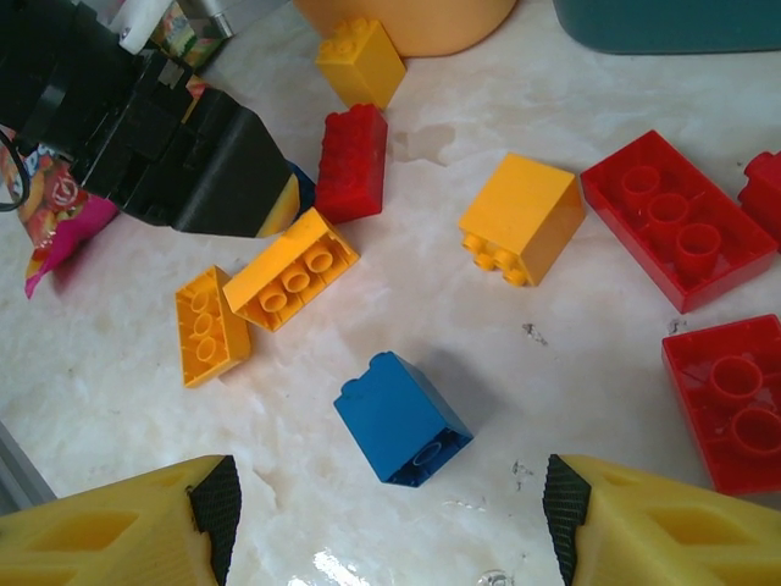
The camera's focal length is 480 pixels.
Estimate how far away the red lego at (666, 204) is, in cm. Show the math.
Physical size ≈ 6.5 cm
Edges: (621, 150), (735, 286)
Apparent size = √((735 − 621)² + (286 − 150)²) = 177 px
Distance = focal length × physical size / apparent size = 480 × 6.5 / 177 = 17.6 cm
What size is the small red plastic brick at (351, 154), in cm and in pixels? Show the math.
Physical size ≈ 6.7 cm
Edges: (347, 221), (355, 105)
Apparent size = √((355 − 347)² + (221 − 105)²) = 116 px
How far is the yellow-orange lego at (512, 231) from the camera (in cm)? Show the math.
Physical size ≈ 5.0 cm
Edges: (486, 270), (557, 168)
Apparent size = √((557 − 486)² + (270 − 168)²) = 124 px
Distance = focal length × physical size / apparent size = 480 × 5.0 / 124 = 19.4 cm
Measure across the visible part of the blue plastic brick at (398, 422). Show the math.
Physical size ≈ 4.7 cm
Edges: (361, 376), (436, 469)
Apparent size = √((436 − 361)² + (469 − 376)²) = 119 px
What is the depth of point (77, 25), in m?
0.181
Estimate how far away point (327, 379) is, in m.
0.234
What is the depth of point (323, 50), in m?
0.275
